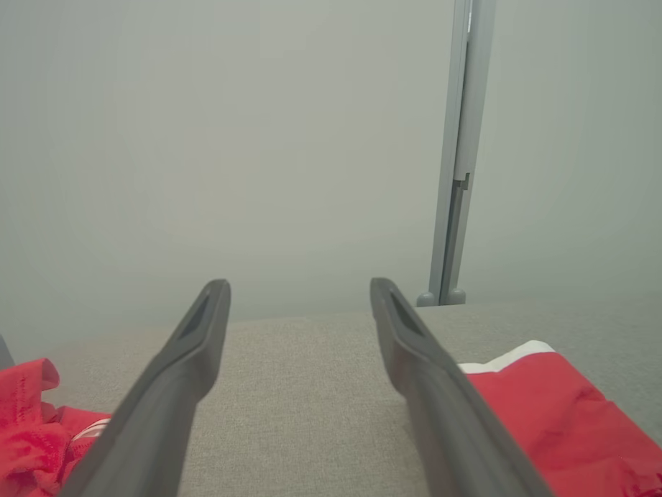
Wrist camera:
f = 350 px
Input: Pixel (471, 58) is how far from the camera? Measure in cm.
Output: ~68.3 centimeters.
Input: Determine whether pixel (451, 242) is positioned farther from the camera than pixel (361, 19). True or false?
Output: True.
Input: dist pixel (538, 162) to pixel (248, 417)? Measure in cm.
Output: ~75.2 centimeters.
Input: Quick one: depth of pixel (129, 408)? Measure in cm.
Output: ~6.1 centimeters.
Input: Compare the depth of pixel (123, 72) and pixel (538, 162); which is closer to the camera?
Output: Pixel (123, 72).
